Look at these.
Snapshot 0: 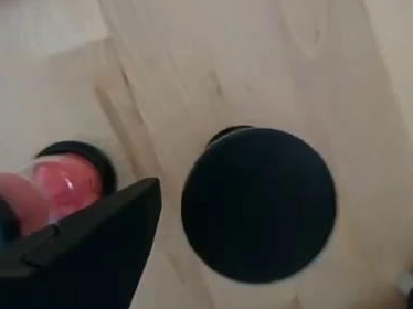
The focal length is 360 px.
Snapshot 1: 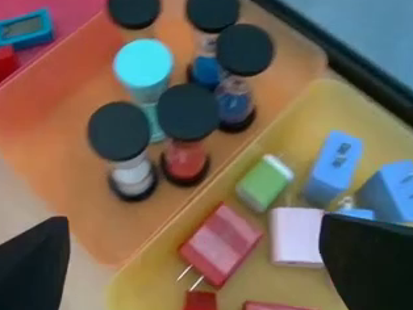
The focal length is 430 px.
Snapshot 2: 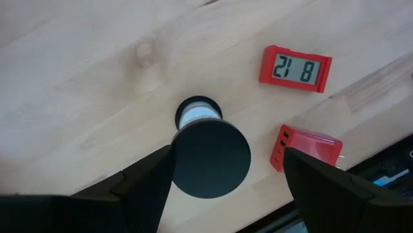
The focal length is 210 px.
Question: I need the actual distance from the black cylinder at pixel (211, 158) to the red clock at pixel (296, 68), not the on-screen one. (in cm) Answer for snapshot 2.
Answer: 13.5

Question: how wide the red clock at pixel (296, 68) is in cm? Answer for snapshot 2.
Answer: 3.3

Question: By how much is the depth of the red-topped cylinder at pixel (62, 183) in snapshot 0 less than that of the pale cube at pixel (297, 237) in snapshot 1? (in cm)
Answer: 18.2

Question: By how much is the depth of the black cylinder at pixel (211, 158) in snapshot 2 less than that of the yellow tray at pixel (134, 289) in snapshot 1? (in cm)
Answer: 24.5

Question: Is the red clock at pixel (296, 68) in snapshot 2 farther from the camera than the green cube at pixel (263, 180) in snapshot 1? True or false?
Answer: false

